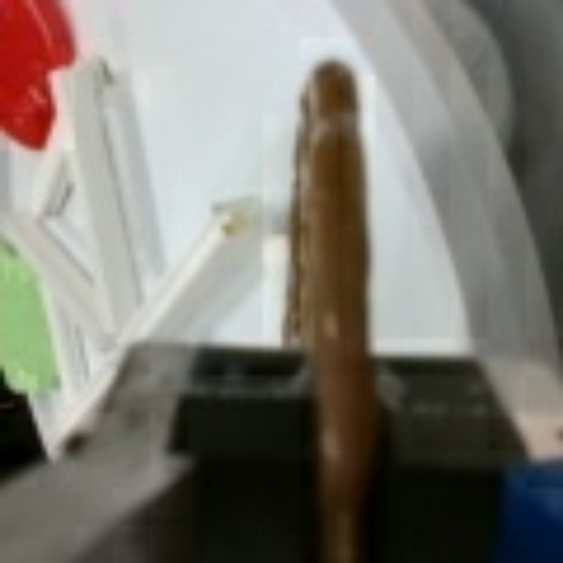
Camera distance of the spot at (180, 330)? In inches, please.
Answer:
Around 8.2 in.
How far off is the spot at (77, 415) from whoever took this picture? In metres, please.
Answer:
Close to 0.266 m.
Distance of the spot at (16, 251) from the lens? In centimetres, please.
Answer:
Close to 29.2 cm.
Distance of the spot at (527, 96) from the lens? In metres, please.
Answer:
Somewhere near 0.200 m.
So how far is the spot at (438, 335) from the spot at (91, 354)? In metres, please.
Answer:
Roughly 0.188 m.
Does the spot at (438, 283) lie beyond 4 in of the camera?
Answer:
yes
